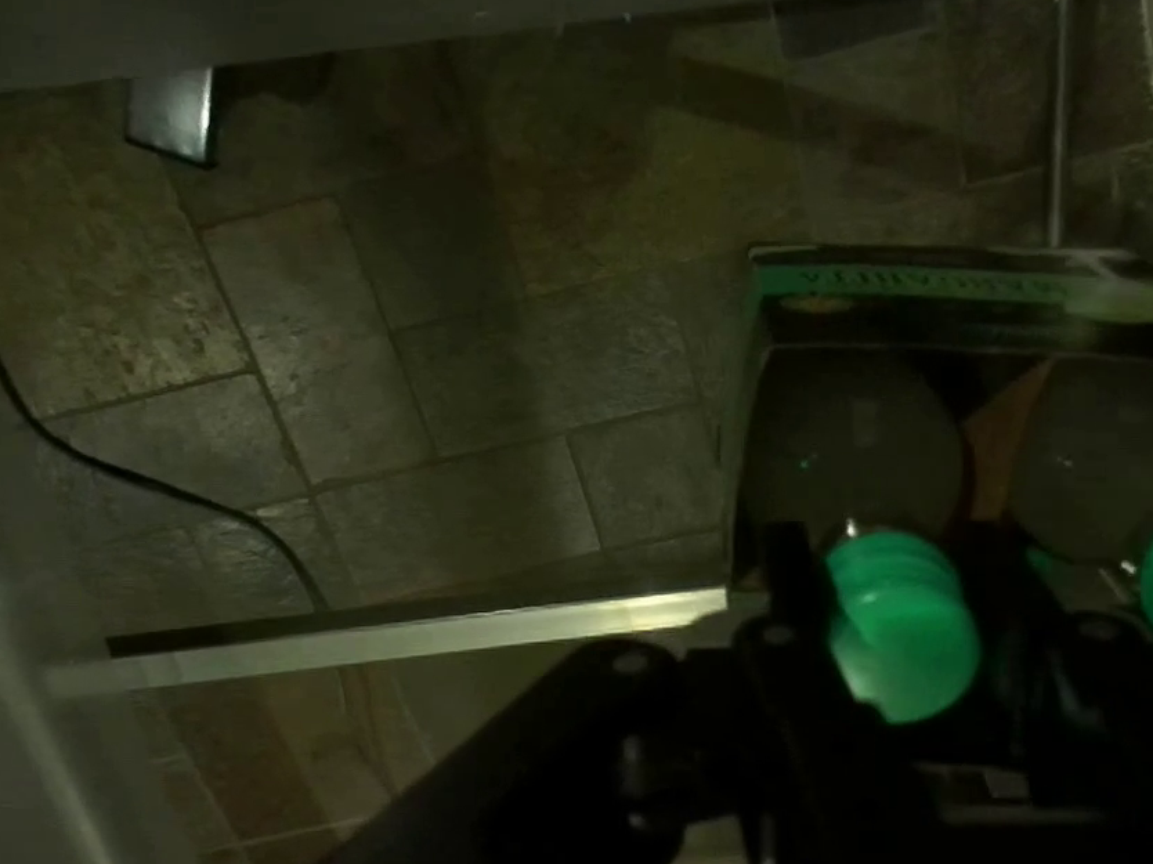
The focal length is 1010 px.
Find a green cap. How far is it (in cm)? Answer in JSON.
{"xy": [903, 640], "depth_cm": 14.7}
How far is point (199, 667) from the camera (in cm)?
37.6
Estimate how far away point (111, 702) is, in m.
0.393
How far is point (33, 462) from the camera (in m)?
0.351
